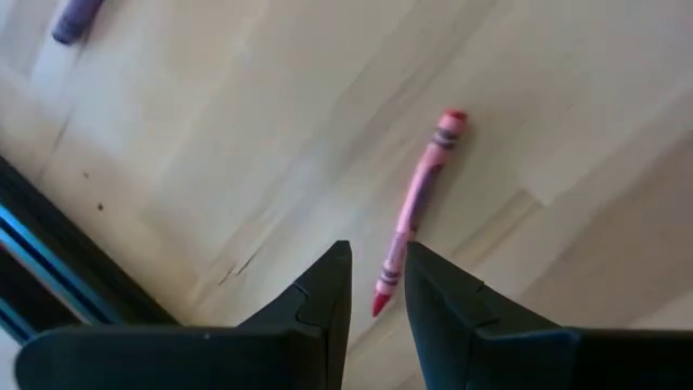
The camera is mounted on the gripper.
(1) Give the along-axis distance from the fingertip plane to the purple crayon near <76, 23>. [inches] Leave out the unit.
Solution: 3.2
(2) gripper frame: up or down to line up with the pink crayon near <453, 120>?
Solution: up
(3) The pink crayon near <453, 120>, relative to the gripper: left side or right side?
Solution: right
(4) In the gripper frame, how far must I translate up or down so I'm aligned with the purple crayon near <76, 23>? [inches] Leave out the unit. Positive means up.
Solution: 3.0
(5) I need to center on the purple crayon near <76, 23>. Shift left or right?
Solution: left
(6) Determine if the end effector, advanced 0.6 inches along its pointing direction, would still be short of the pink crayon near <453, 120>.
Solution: Yes.
